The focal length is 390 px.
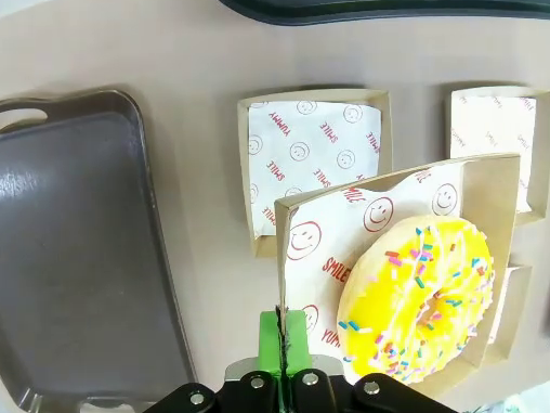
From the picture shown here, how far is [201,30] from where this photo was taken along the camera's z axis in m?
0.32

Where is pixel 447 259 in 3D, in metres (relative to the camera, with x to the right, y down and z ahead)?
(0.079, 0.024, 0.166)

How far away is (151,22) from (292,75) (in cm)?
13.8

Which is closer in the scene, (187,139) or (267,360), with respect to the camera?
(267,360)

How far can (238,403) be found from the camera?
0.10 meters

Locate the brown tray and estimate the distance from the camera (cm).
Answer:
[62,263], 37.6 cm

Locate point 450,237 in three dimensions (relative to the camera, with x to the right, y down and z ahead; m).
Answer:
(0.079, 0.014, 0.164)

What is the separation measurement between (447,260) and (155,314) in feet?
1.07

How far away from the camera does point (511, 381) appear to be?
18.87 inches

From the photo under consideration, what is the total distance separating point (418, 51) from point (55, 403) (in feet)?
2.02

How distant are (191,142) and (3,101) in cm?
19.8

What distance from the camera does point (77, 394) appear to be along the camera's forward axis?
0.43 meters

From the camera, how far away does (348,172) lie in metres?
0.37

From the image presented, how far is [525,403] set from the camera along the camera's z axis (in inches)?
25.65

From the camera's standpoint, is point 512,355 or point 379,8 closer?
point 379,8

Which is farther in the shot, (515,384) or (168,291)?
(515,384)

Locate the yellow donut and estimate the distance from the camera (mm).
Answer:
(418, 296), 166 mm

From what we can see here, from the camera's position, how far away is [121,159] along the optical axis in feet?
1.14

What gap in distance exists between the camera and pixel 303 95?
0.34 meters
